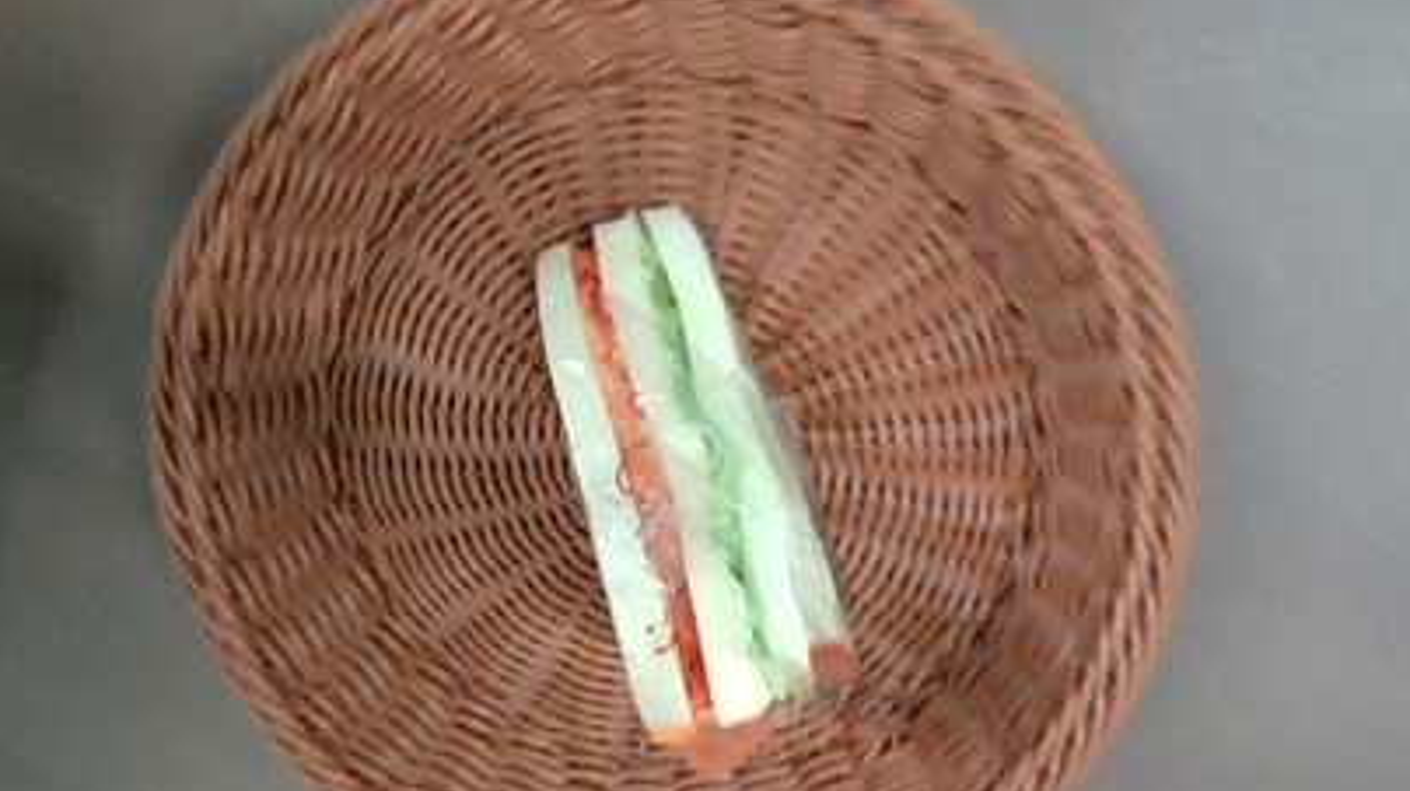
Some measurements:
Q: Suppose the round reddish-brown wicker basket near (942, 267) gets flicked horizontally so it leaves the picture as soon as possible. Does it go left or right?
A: right
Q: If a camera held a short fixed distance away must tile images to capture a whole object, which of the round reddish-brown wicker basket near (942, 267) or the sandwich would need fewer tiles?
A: the sandwich
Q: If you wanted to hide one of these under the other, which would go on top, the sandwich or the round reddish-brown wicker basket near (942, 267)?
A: the round reddish-brown wicker basket
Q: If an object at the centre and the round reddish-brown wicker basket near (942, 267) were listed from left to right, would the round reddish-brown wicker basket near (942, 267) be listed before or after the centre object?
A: after
